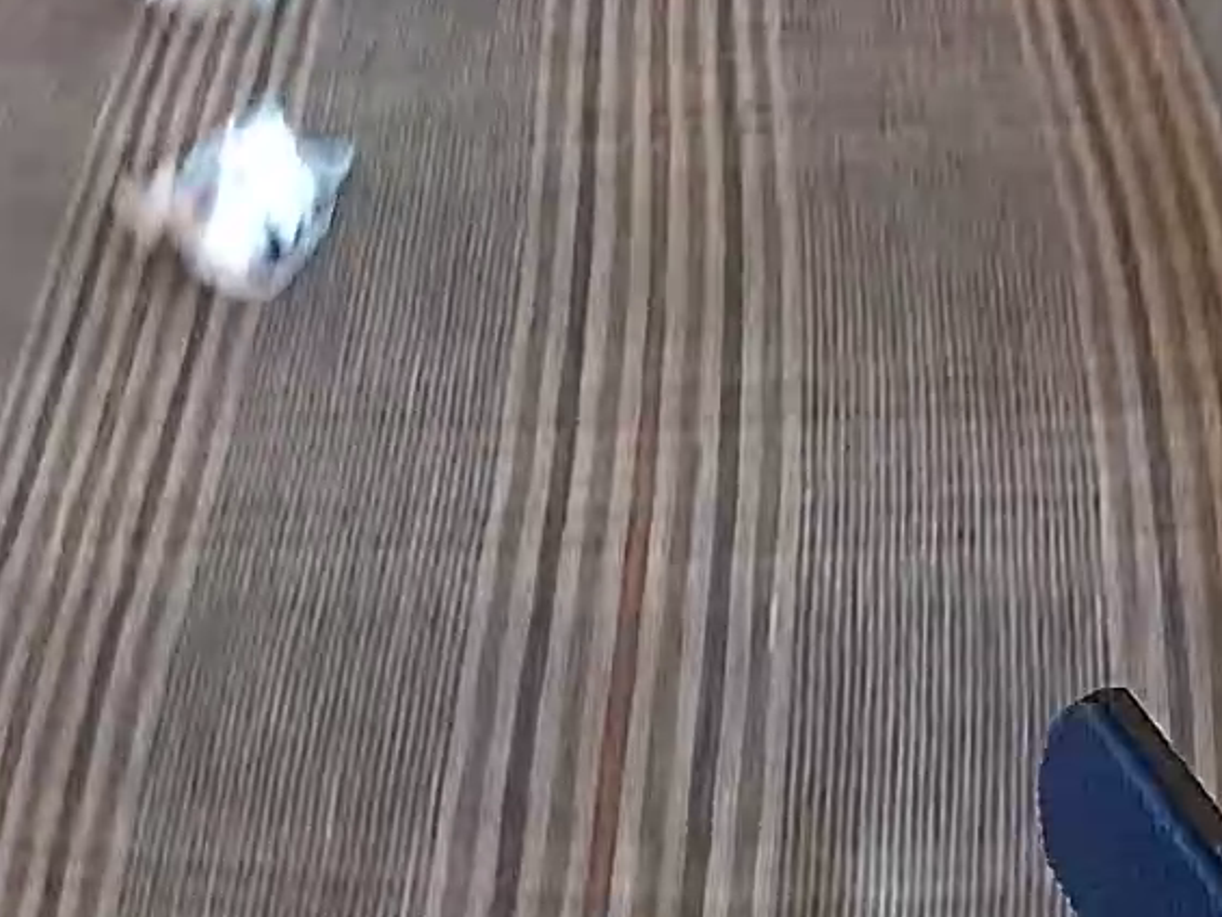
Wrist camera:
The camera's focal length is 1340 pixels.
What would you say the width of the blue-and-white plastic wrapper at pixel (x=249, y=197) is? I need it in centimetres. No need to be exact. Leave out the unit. 4
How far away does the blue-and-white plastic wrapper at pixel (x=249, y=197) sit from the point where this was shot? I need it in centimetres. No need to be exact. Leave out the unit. 29
